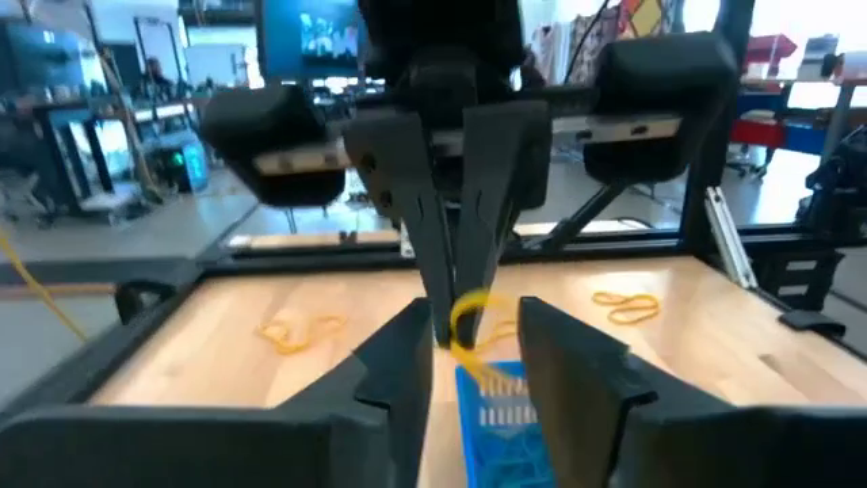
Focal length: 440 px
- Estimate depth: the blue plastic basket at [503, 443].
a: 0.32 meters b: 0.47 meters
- a: 0.32 meters
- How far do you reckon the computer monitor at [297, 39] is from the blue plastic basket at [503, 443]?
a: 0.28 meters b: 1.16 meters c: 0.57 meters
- b: 1.16 meters
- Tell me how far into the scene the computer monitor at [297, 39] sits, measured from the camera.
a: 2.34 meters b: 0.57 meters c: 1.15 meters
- c: 1.15 meters
